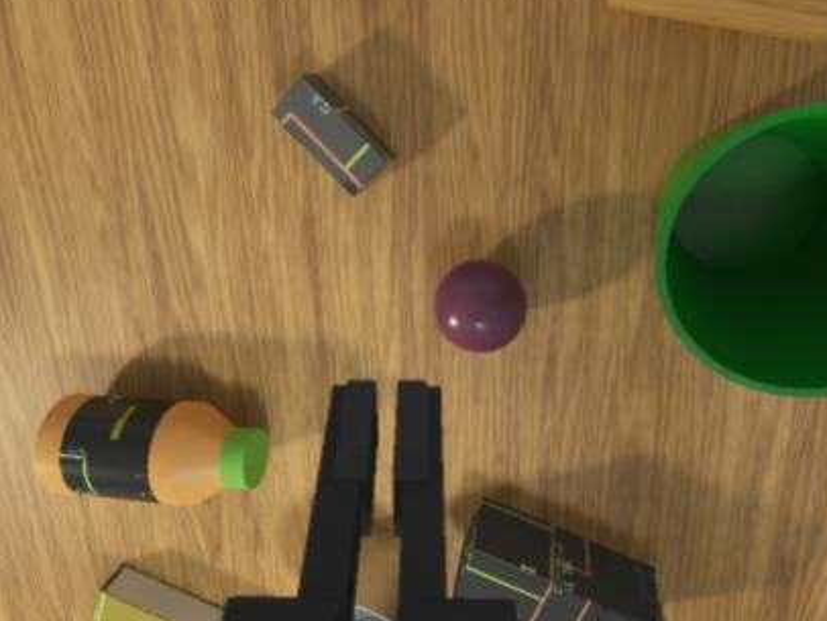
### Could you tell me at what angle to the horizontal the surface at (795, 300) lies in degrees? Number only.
81

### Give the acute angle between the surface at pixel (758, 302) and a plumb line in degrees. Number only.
9

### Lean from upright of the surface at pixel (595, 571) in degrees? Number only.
0

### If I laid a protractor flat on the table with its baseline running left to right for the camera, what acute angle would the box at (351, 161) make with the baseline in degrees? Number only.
44

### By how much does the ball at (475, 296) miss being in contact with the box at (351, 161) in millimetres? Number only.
53

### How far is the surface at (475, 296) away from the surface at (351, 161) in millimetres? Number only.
79

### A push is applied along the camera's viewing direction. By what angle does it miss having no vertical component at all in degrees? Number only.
66

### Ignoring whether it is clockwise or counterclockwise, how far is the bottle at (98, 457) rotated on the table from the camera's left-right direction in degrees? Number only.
2

